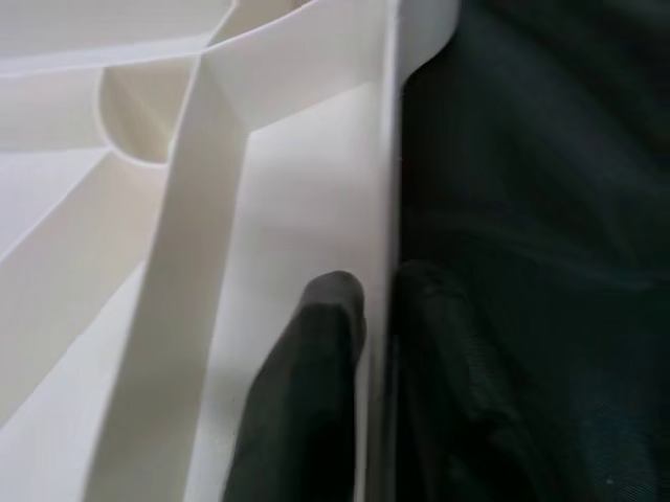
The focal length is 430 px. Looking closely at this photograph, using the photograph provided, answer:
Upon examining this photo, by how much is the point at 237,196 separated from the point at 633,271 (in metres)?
0.12

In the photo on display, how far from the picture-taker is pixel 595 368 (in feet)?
0.31

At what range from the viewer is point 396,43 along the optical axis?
0.383 ft

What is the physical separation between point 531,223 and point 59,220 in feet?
0.45

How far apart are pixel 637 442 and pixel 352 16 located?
0.13 metres

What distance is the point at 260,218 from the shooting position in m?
0.14

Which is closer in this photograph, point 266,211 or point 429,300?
point 429,300

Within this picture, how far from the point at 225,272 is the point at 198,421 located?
0.04 m

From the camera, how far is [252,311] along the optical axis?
12.5 centimetres

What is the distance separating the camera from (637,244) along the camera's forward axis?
10.6cm

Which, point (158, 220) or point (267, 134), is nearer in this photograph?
point (158, 220)

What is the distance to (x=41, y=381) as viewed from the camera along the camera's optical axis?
12.8cm

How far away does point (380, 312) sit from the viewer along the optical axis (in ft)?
0.28

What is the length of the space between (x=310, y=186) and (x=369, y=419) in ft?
0.28

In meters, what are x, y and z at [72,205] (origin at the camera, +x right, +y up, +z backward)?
(-0.082, 0.014, -0.132)

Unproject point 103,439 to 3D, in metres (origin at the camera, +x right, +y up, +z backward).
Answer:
(-0.044, -0.036, -0.080)

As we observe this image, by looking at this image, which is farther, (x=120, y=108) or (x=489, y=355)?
(x=120, y=108)

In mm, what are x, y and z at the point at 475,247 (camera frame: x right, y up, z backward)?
(37, 1, -115)

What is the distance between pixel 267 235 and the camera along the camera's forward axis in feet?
0.45

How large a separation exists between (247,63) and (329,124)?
0.03 metres

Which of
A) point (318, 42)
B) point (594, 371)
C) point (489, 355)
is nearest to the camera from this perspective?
point (489, 355)

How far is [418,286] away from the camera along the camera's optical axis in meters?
0.08

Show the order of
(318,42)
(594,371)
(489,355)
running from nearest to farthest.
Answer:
(489,355), (594,371), (318,42)
